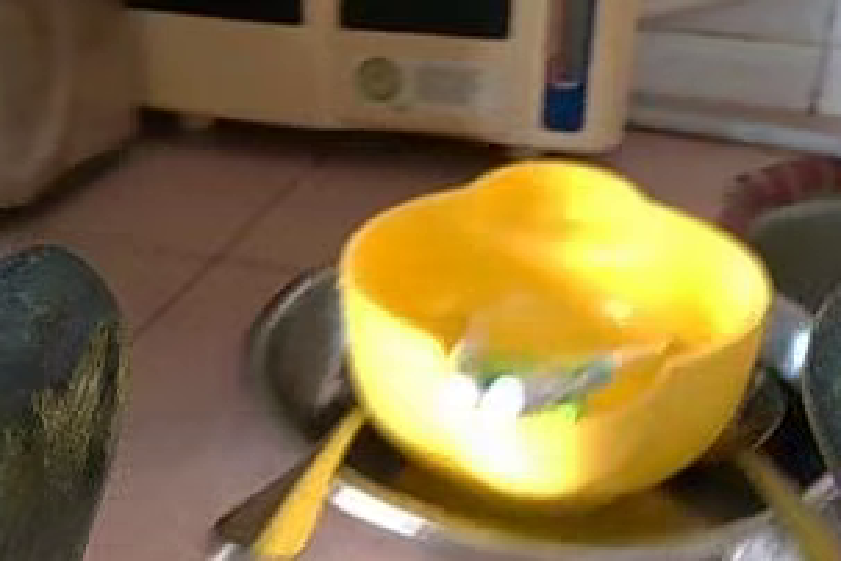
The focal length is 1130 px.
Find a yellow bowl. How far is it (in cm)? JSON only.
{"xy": [545, 262], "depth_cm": 33.9}
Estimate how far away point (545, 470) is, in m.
0.24
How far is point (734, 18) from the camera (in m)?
0.58
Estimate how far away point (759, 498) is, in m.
0.26
